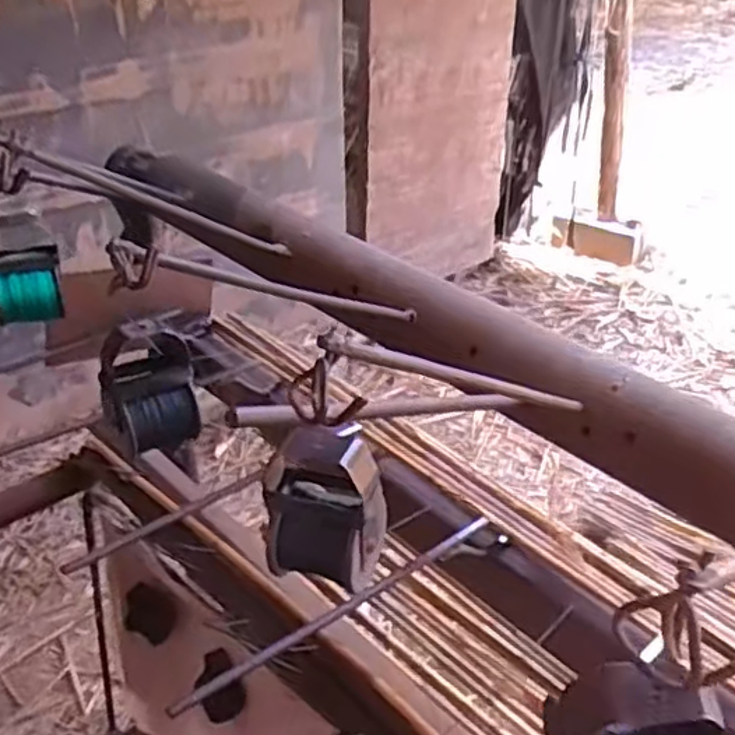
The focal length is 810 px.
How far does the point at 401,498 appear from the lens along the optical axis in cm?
81.0

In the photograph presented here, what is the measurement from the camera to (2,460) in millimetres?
2059

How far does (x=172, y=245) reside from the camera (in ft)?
3.528

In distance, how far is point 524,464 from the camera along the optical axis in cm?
229.2

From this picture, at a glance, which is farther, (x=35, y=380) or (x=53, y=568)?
(x=35, y=380)

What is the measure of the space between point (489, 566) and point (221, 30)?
1.937m

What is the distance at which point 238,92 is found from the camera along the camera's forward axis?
91.36 inches

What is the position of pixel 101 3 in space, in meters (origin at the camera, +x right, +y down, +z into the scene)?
(-0.654, -0.894, 2.008)

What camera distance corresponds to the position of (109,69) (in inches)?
81.44

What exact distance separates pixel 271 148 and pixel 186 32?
1.248 ft

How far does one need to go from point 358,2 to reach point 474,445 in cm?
142.7

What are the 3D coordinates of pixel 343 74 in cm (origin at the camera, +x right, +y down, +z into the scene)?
(-7.8, -93.9, 260.7)

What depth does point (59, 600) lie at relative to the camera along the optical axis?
6.129 feet

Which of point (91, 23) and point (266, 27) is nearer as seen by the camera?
point (91, 23)

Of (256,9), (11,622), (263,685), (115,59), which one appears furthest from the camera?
(256,9)

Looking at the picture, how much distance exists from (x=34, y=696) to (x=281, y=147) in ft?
5.176

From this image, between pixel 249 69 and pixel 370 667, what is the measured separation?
200.0 centimetres

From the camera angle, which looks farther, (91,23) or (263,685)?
(91,23)

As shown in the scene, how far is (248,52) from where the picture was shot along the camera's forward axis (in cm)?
229.9

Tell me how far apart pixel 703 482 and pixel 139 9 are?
6.555 feet

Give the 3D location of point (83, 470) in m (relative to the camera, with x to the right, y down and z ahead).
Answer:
(-0.374, 0.135, 1.064)

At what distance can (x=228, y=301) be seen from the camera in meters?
2.036

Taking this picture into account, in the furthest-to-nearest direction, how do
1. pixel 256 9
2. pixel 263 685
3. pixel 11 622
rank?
pixel 256 9 → pixel 11 622 → pixel 263 685
